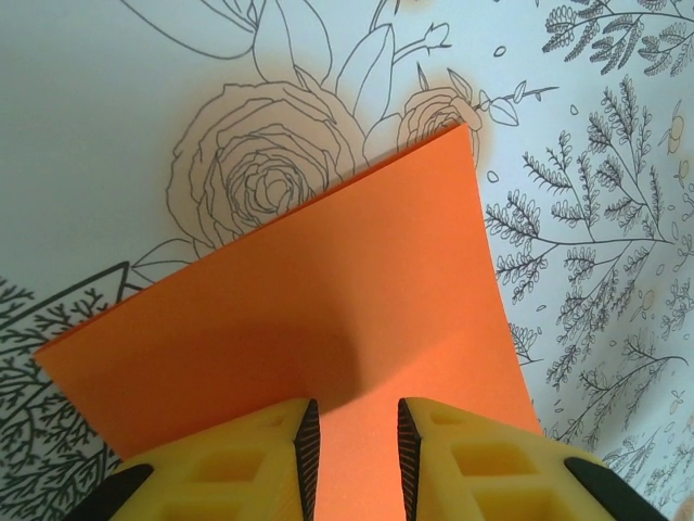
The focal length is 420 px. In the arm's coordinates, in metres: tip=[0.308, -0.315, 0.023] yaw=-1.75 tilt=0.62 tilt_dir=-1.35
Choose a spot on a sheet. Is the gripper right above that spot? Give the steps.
Sheet: at (325, 293)
Spot straight below the gripper: (347, 406)
Gap right in the picture: about -0.005 m
Gap up in the picture: about 0.029 m
Picture right, in the arm's axes = (cos(yaw), sin(yaw)) = (cos(-1.75), sin(-1.75)) = (-0.178, -0.984)
Picture up, in the arm's axes = (-sin(yaw), cos(yaw)) = (0.984, -0.178)
Move = gap right * picture right + gap up * picture up = -0.005 * (-0.178, -0.984) + 0.029 * (0.984, -0.178) = (0.029, 0.000) m
Target = tip + move = (0.308, -0.315) + (0.029, 0.000) = (0.337, -0.315) m
Length of the move = sqrt(0.029^2 + 0.000^2) = 0.029 m
Lined up (within 0.02 m)? 0.029 >= 0.02, so no
